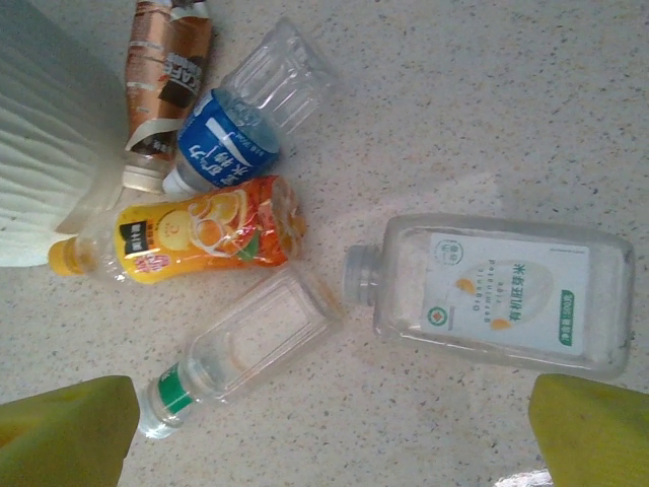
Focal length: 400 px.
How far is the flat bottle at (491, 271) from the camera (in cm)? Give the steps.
Physical span ≈ 8.3 cm
Endpoints: (478, 360), (500, 219)
Apparent span = sqrt((500 - 478)^2 + (360 - 219)^2) = 143 px
Distance = focal length * physical span / apparent span = 400 * 8.3 / 143 = 23.2 cm
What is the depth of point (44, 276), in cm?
37.1
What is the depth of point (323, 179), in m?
0.317
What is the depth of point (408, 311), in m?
0.238
